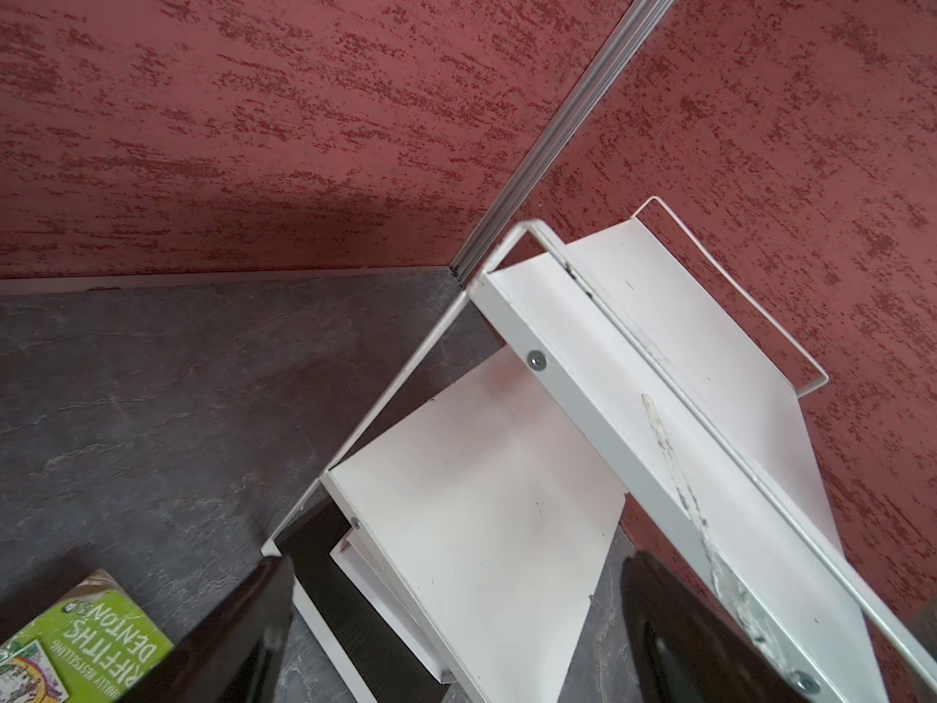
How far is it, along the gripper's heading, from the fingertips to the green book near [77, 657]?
The green book near [77, 657] is 0.075 metres ahead.
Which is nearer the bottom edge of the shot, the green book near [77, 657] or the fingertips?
The green book near [77, 657] is closer to the bottom edge than the fingertips.
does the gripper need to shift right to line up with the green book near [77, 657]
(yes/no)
no
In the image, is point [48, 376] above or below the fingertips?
Point [48, 376] appears above the fingertips in the image.
